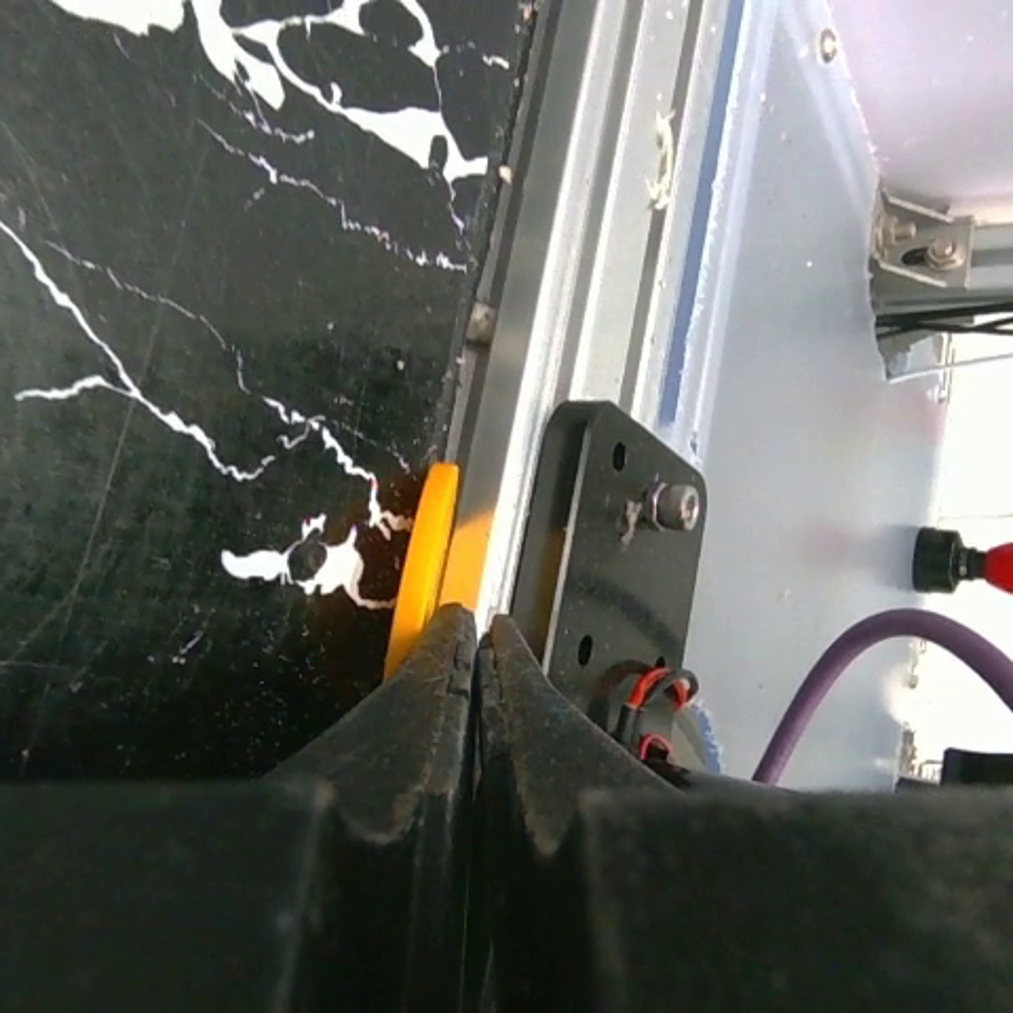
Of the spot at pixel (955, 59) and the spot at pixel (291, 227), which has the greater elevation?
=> The spot at pixel (955, 59).
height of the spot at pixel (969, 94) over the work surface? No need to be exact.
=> About 0.04 meters.
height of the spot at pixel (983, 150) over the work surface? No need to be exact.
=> About 0.04 meters.
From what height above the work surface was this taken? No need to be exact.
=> About 0.09 meters.
